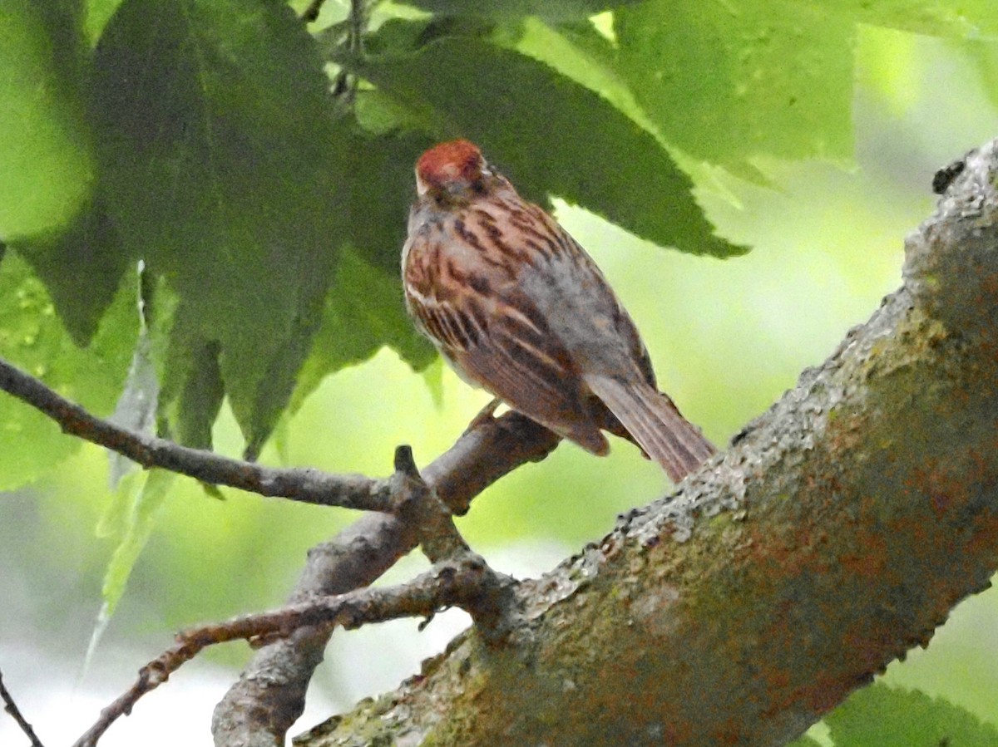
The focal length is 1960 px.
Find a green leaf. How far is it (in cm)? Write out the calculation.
Pixel: (544, 133)
Endpoints: (376, 37), (742, 249)
Size in the image = sqrt((742 - 376)**2 + (249 - 37)**2) = 423 px
True size ~ 10.0 cm
Distance = focal length * true size / size in the image = 1960 * 10.0 / 423 = 46.3 cm
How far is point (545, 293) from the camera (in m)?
0.641
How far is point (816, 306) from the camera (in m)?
0.674
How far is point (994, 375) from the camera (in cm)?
34.3
